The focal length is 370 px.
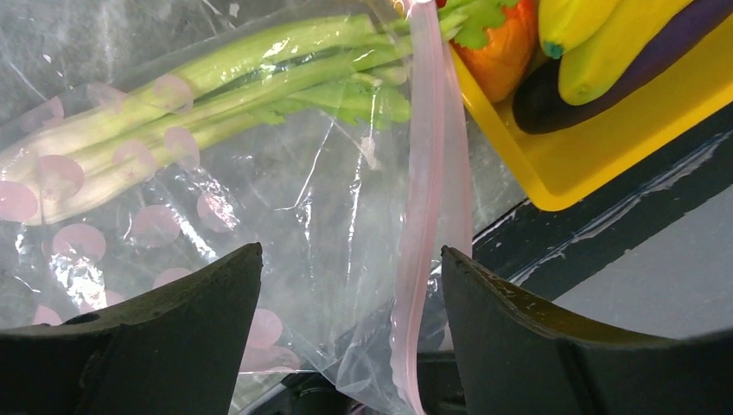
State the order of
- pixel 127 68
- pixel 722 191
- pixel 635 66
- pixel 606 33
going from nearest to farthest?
pixel 606 33 → pixel 635 66 → pixel 127 68 → pixel 722 191

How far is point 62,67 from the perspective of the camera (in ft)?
0.802

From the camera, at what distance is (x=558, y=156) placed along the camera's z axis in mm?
264

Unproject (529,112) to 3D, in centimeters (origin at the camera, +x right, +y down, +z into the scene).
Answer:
(10.6, -6.3, 24.0)

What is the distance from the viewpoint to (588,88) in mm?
172

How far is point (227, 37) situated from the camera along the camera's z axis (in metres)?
0.242

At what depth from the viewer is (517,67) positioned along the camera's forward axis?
22.0 centimetres

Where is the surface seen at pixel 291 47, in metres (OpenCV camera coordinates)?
(-0.037, -0.082, 0.188)

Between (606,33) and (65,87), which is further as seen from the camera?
(65,87)

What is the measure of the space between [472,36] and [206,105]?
0.485 feet

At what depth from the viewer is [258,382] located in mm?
414

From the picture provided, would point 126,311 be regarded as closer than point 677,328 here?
Yes

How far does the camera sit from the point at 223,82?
0.202 meters

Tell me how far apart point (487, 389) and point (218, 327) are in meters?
0.075

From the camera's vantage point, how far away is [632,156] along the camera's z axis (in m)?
0.232

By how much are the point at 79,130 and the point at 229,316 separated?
0.607ft

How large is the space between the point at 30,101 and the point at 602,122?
1.296ft
